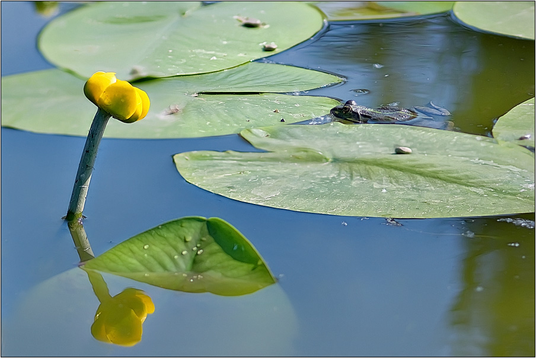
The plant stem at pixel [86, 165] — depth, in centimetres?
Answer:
The plant stem at pixel [86, 165] sits about 49.8 cm away.
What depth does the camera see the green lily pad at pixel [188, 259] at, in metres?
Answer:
Depth: 0.485 m.
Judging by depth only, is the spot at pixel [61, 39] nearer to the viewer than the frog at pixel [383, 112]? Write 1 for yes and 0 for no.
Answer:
0
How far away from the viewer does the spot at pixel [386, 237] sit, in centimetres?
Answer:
The spot at pixel [386, 237] sits about 51.4 cm away.
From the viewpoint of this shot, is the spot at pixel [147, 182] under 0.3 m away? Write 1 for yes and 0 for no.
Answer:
0
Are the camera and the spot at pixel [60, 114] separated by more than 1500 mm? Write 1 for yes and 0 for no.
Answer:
0
